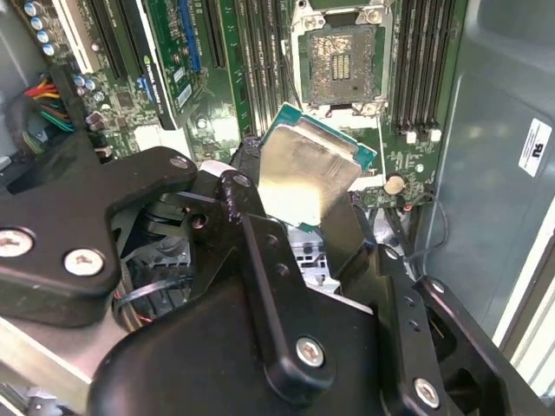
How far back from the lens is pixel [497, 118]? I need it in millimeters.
That's 225mm.
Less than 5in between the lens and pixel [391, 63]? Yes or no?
no
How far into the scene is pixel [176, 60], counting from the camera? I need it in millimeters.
227mm or so.
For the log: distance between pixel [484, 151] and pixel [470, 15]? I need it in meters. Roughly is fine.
About 0.10m, straight-line.
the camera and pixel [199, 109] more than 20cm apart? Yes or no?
yes
